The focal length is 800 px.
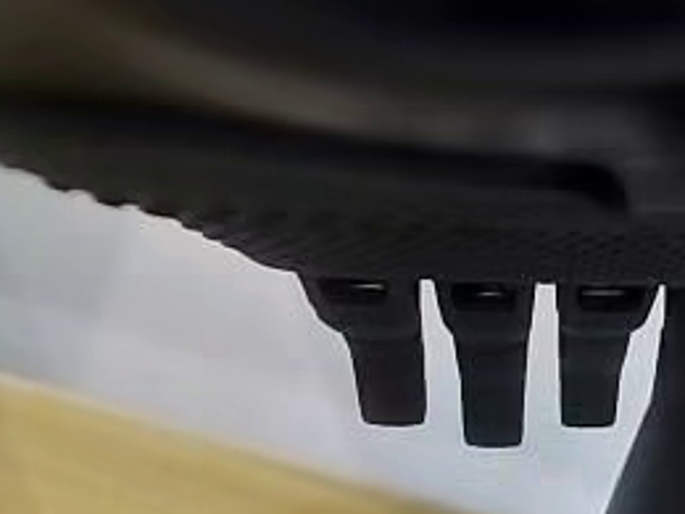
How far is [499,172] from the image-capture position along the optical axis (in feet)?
0.187

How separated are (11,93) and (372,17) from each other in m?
0.025

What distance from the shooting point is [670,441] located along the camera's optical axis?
0.059 metres

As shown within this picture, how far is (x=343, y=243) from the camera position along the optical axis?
0.237ft

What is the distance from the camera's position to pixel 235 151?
0.061 meters

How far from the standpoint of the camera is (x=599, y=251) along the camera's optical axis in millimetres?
66

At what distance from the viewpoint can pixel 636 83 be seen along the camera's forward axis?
0.163 feet

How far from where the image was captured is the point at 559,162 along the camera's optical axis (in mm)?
55

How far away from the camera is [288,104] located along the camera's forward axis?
57 mm

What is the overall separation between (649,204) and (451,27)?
0.018 meters

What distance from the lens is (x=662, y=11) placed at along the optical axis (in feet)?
0.155

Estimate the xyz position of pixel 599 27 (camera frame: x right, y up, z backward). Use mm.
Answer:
(15, 14, -49)

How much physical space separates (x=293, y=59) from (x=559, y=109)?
0.016m

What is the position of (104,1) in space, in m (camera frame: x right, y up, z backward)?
(-0.013, 0.014, -0.055)

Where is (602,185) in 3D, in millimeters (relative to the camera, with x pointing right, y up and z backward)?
(18, 5, -56)
